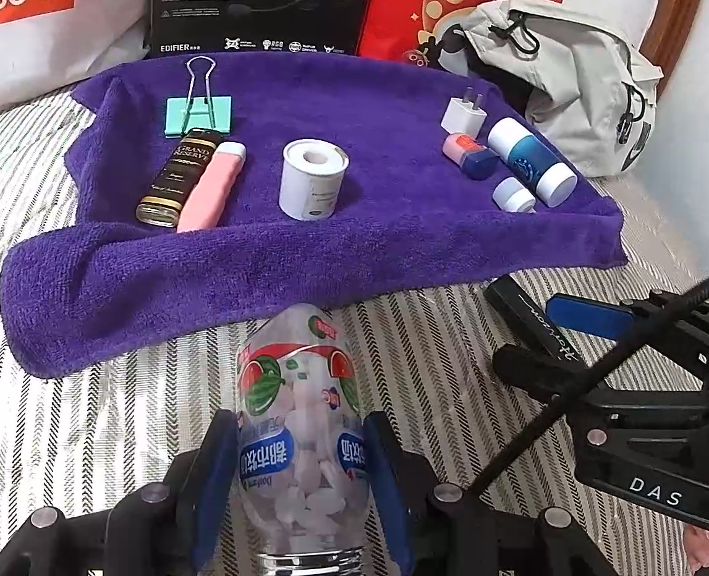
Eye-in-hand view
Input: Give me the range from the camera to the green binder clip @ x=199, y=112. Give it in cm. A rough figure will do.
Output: 20 centimetres.
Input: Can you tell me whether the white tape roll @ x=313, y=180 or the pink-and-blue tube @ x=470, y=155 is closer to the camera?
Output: The white tape roll.
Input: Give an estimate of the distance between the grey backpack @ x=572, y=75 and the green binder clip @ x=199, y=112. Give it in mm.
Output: 341 millimetres.
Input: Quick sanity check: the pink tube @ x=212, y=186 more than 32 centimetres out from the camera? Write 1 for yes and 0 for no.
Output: 0
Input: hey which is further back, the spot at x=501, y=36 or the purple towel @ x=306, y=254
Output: The spot at x=501, y=36.
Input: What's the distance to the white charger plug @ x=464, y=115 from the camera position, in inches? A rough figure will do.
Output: 11 inches.
